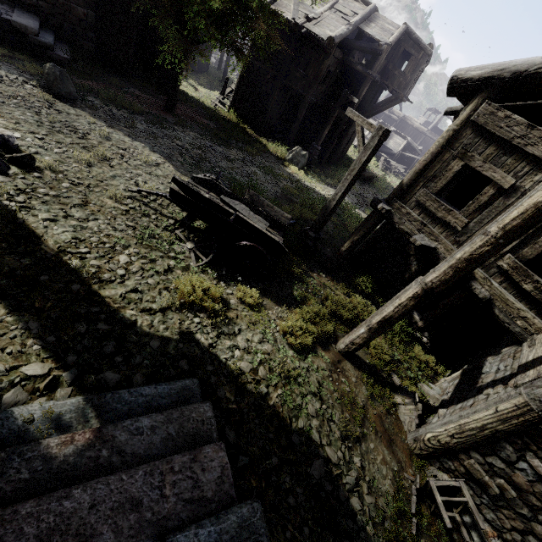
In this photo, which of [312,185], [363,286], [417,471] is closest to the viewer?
[417,471]

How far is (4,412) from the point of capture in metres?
2.87

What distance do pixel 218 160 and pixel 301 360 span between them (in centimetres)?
1014

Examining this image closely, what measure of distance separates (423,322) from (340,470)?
6.96m

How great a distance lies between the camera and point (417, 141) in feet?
147

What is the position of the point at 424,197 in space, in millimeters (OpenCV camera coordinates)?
(3966, -1890, 6992)

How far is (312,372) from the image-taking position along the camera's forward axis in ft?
18.2

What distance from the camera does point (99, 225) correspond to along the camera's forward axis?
18.7ft

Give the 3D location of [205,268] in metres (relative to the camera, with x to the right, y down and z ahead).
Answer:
(-1.51, -0.05, 6.25)

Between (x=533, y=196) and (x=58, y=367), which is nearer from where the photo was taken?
(x=58, y=367)

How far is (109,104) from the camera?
1141cm

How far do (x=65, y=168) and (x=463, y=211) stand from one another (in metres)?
9.68

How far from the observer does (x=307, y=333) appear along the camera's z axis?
6160mm

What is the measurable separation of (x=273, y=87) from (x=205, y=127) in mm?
6672

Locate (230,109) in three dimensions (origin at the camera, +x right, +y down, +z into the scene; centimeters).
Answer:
(-297, -1192, 2002)

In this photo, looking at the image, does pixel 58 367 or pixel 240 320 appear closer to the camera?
pixel 58 367

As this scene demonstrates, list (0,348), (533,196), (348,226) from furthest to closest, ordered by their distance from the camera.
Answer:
(348,226)
(533,196)
(0,348)

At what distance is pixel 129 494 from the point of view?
240cm

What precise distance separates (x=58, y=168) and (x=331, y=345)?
25.8 feet

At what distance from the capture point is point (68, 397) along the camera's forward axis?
3209 millimetres

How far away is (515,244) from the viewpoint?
231 inches

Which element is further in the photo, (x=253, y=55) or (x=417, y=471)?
(x=253, y=55)

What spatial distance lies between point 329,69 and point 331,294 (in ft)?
55.6
